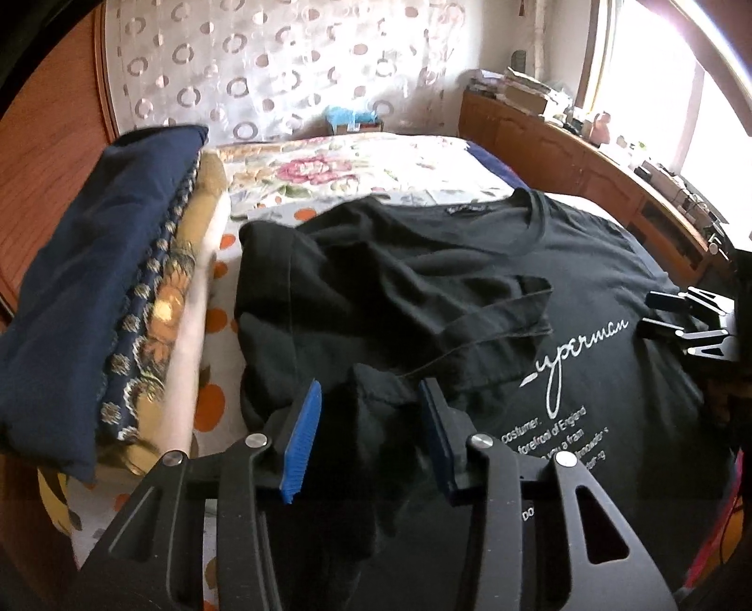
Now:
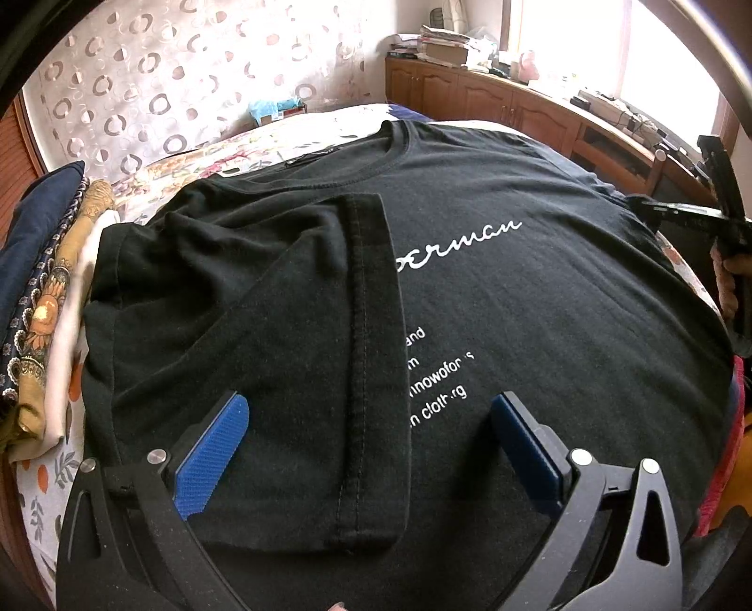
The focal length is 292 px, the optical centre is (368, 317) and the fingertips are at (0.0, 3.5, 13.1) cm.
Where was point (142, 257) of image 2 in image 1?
[320, 277]
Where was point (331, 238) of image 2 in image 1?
[519, 314]
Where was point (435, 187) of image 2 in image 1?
[572, 275]
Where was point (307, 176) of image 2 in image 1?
[474, 235]
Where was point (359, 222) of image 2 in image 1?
[541, 306]
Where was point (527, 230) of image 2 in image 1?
[632, 330]
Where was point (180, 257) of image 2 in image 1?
[386, 299]
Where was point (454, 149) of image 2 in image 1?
[575, 234]
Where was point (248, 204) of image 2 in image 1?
[434, 251]
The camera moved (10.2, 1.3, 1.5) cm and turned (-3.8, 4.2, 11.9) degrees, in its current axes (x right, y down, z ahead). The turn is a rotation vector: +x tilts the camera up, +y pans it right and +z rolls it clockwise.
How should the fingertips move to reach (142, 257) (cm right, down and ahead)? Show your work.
Same point in image 1: (320, 277)
Lens distortion: too large to triangulate
Depth by eye ≈ 14.6 cm
Right of the camera ≈ -14.9 cm
Down from the camera ≈ -3.9 cm
From the fingertips = (right, down, depth) − fingertips = (-14.9, -3.9, 14.6) − (0.0, 3.5, 13.1) = (-14.9, -7.4, 1.5) cm
If I closed now, would that point be between the fingertips? no
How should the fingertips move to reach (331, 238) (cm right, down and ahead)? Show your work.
Same point in image 1: (519, 314)
Lens distortion: too large to triangulate
Depth by eye ≈ 15.5 cm
Right of the camera = (x − centre x) × depth ÷ focal length = (331 − 368) × 15.5 ÷ 292 = -2.0 cm
Down from the camera = (y − centre y) × depth ÷ focal length = (238 − 317) × 15.5 ÷ 292 = -4.2 cm
From the fingertips = (right, down, depth) − fingertips = (-2.0, -4.2, 15.5) − (0.0, 3.5, 13.1) = (-2.0, -7.7, 2.4) cm
If I closed now, would that point be between the fingertips? no
